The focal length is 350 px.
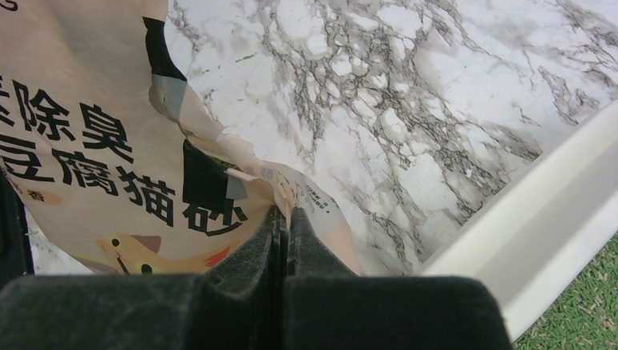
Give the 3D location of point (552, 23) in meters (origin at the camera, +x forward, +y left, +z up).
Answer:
(0.389, -0.274, 0.171)

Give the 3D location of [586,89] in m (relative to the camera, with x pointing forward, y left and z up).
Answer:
(0.352, -0.282, 0.086)

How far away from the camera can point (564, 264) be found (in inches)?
6.08

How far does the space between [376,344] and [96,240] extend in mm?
185

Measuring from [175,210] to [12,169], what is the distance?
0.249 feet

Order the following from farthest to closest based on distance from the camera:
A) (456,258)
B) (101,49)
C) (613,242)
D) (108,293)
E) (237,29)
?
1. (237,29)
2. (613,242)
3. (456,258)
4. (101,49)
5. (108,293)

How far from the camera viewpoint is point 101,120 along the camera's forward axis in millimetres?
123

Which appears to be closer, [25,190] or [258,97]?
[25,190]

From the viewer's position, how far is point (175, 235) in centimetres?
16.0

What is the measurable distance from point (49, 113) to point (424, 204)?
0.280m

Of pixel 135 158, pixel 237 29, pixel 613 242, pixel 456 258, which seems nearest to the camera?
pixel 135 158

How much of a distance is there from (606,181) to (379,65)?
24.5 cm

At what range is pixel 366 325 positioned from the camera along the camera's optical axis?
31mm

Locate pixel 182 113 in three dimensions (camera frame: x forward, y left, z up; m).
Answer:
(0.113, 0.042, 0.020)

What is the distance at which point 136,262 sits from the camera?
178 millimetres

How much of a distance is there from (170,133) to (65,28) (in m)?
0.043

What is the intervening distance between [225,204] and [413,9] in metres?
0.375

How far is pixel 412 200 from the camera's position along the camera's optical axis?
1.040ft

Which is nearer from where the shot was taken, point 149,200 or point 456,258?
point 149,200

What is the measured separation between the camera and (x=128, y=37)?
0.315ft

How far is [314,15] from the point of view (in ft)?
1.367

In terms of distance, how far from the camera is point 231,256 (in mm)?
91
